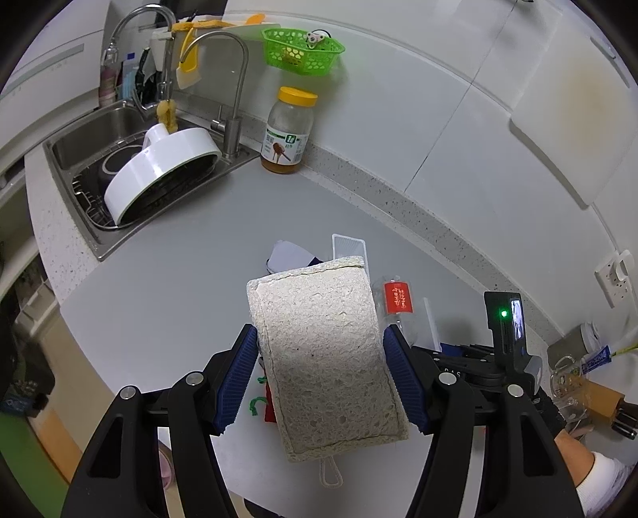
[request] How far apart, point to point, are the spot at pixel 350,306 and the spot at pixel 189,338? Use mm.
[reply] about 216 mm
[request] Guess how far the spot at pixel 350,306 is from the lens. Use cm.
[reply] about 11.9 cm
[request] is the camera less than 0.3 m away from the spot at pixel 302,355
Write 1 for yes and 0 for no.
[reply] 1
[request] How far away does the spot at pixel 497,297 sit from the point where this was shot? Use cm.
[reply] about 20.0 cm
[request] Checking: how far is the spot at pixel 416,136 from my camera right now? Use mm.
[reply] about 381 mm
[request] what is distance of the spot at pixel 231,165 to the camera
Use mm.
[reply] about 444 mm
